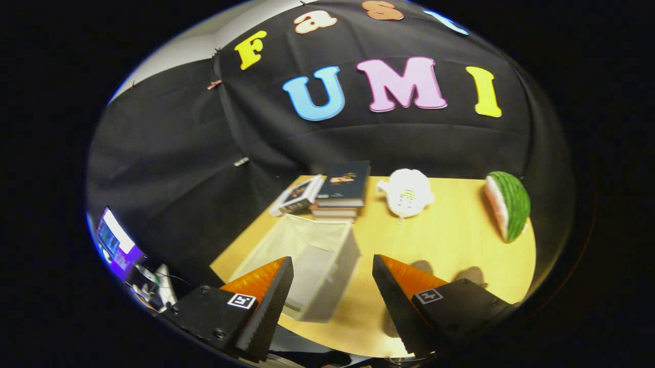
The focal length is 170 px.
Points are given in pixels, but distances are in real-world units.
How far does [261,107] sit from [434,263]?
1166 mm

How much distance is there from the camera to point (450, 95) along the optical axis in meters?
0.485

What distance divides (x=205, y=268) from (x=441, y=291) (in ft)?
3.873

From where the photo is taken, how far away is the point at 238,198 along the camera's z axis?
100.5 centimetres

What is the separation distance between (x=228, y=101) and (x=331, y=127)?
81.7 cm

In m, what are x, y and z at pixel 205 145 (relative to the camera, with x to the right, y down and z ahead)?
(-0.795, -0.327, 0.808)

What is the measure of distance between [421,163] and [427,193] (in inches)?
14.26

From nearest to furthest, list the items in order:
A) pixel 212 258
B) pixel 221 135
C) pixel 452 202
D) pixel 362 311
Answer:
1. pixel 362 311
2. pixel 452 202
3. pixel 212 258
4. pixel 221 135

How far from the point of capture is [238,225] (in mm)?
985

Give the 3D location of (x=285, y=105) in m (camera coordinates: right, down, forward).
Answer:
(-0.262, -0.550, 0.810)

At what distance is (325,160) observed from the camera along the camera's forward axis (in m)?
0.949

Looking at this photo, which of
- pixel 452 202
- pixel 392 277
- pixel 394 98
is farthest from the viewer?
pixel 394 98

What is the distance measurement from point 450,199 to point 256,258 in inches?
25.87

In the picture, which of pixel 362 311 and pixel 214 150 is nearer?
pixel 362 311

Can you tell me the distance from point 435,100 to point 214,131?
1.278 metres

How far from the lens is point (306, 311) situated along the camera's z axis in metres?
0.188

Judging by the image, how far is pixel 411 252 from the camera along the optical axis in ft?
1.291

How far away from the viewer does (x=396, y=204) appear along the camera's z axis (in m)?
0.499

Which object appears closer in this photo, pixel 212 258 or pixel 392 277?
pixel 392 277

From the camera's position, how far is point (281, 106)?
82.0 cm

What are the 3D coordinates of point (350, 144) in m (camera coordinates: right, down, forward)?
(0.097, -0.273, 0.845)

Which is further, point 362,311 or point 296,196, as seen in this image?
point 296,196

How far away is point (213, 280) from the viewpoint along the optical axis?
72.4cm
